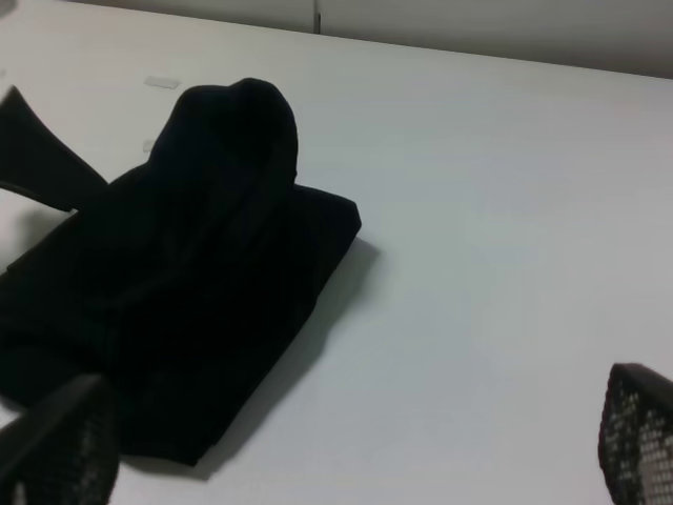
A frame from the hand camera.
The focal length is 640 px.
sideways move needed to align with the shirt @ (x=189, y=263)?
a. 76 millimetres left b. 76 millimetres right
a
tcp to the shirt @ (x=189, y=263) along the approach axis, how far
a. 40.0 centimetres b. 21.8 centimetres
b
